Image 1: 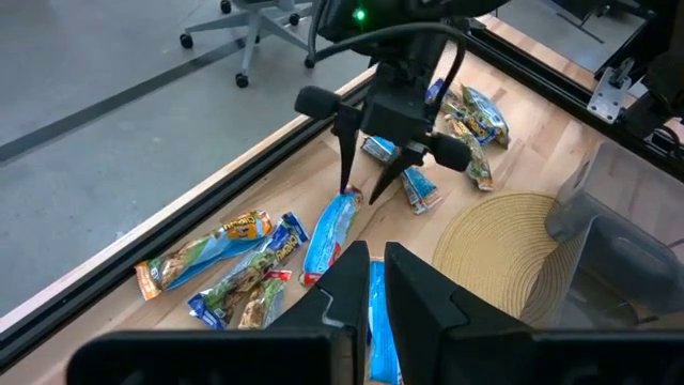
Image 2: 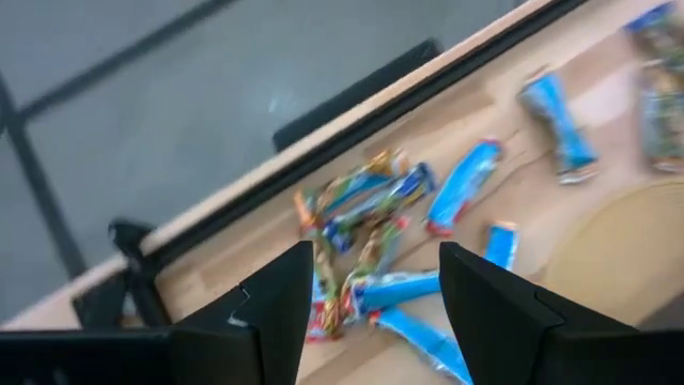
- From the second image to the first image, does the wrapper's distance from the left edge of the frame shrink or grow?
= shrink
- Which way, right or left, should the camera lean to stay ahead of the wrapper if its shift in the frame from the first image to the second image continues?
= right
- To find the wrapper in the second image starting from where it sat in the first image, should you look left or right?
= right
